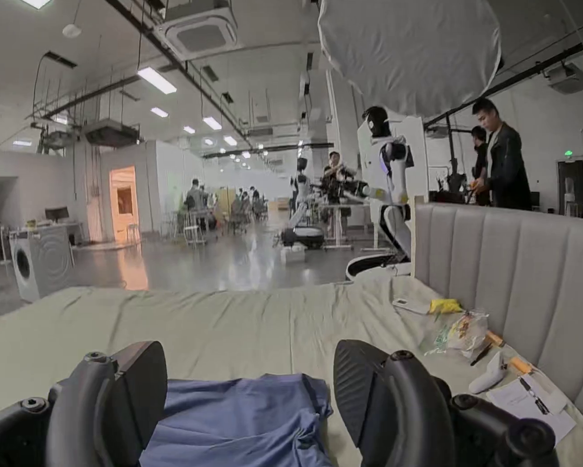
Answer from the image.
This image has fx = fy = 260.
Operator: What's the depth of the point at (x=316, y=315) in this frame?
Robot: 0.87 m
Operator: What is the depth value of the point at (x=156, y=262)?
Robot: 4.03 m
Operator: Can you tell me which is farther away, the point at (x=38, y=114) or the point at (x=421, y=254)?
Robot: the point at (x=38, y=114)
Operator: what is distance of the point at (x=287, y=11) to the camera
Robot: 4.44 m
Operator: The point at (x=184, y=122) is how far from the point at (x=287, y=11)?
Robot: 4.67 m
Operator: please estimate depth for the point at (x=37, y=174)
Robot: 4.55 m
